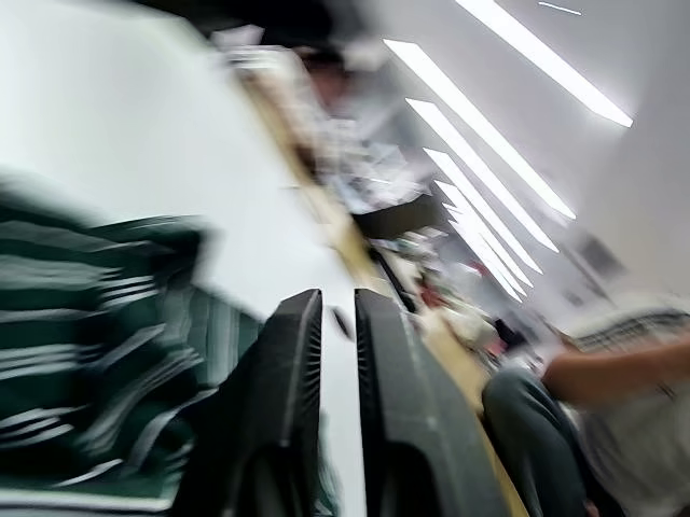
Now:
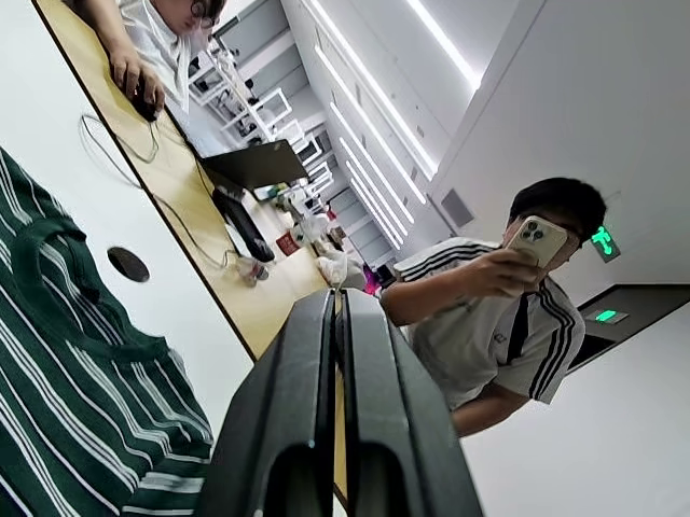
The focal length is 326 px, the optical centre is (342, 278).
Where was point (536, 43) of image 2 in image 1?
out of view
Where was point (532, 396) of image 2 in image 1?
out of view
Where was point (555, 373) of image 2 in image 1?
out of view
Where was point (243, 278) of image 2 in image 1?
hidden
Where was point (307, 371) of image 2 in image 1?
on the gripper
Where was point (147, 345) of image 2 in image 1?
hidden
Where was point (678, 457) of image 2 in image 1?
out of view
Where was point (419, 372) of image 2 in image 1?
on the gripper
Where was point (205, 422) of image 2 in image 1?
hidden
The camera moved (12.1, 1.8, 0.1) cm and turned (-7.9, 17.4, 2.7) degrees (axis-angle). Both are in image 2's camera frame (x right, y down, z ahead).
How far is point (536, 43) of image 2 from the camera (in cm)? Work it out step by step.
Same point in image 1: out of view, so can't triangulate
Depth by eye ≈ 202.7 cm
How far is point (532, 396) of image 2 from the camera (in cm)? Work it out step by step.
Same point in image 1: out of view, so can't triangulate
Depth by eye ≈ 88.6 cm
